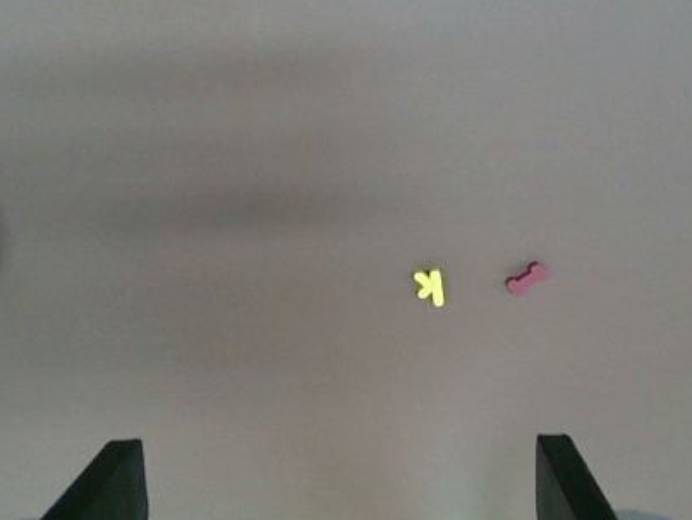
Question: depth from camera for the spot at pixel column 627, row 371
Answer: 59.9 cm.

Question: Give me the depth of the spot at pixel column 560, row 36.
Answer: 48.2 cm.

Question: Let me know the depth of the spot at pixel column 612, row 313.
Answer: 57.5 cm.

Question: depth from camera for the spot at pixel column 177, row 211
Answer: 55.1 cm.

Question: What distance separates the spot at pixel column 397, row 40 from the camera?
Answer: 48.9 cm.

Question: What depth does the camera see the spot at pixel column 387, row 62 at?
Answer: 49.6 cm.

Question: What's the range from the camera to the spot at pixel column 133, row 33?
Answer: 49.4 cm.

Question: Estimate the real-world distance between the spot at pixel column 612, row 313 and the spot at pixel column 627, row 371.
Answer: 6.4 cm.

